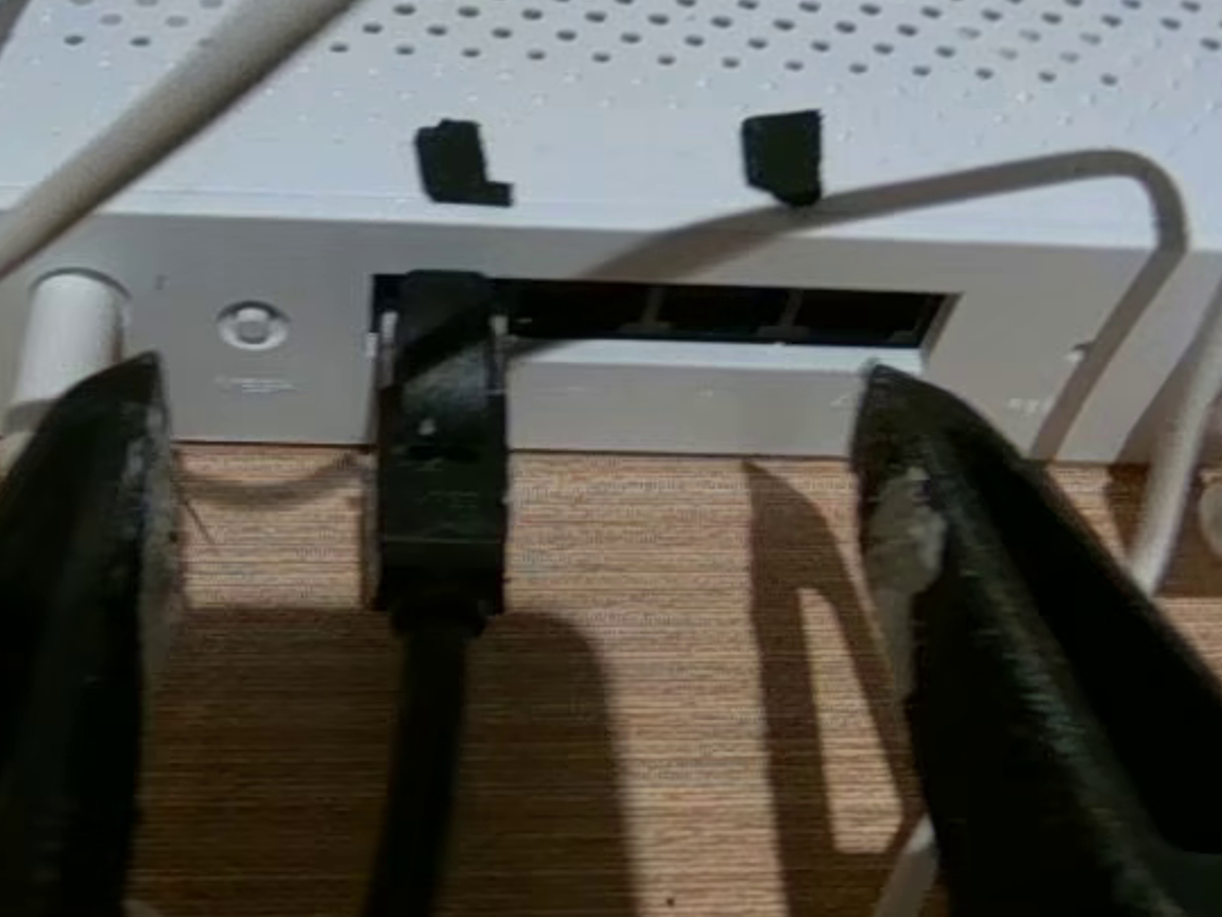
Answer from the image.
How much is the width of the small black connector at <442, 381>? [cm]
Looks like 1.2 cm.
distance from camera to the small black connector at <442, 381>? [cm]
It's about 14.1 cm away.
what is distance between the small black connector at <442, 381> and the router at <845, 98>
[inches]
Approximately 2.2 in.
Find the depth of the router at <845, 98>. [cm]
15.5 cm from the camera.
